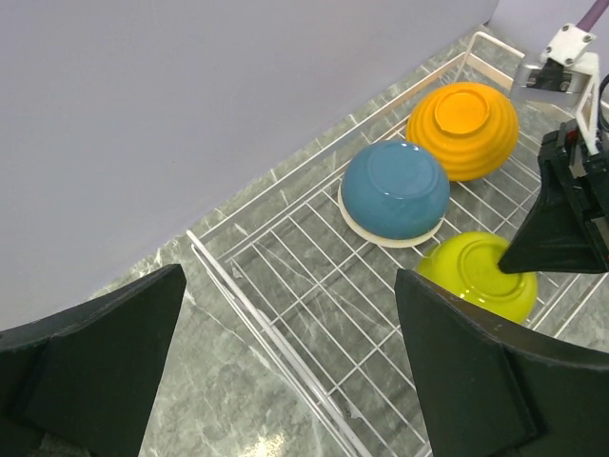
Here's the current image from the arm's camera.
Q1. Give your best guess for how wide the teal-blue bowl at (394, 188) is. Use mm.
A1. 112

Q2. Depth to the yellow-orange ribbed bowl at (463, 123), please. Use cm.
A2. 39.9

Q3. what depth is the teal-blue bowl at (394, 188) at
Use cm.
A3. 36.7

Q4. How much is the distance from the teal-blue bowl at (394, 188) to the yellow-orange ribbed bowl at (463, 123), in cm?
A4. 11.6

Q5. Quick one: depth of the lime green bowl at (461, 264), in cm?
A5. 33.6

